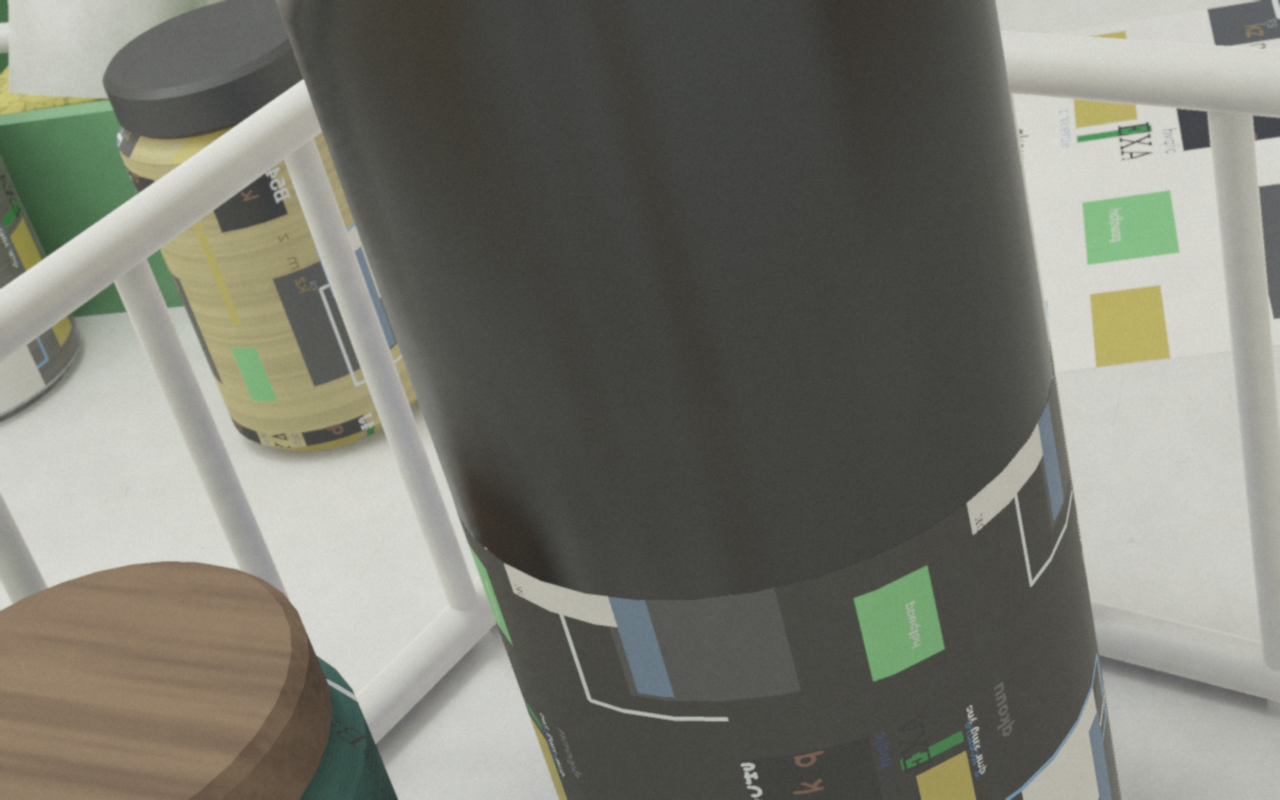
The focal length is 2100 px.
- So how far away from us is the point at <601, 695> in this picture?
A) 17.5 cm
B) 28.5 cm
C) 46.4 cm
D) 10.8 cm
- B
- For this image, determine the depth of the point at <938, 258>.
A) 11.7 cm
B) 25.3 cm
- B
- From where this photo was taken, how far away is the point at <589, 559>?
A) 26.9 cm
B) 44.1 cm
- A
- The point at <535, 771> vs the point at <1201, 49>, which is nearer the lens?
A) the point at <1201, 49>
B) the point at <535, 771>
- A
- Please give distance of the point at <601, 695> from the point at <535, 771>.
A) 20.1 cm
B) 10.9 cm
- A
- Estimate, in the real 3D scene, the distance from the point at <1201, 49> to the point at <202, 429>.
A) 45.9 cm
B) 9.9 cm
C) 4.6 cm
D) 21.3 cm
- D
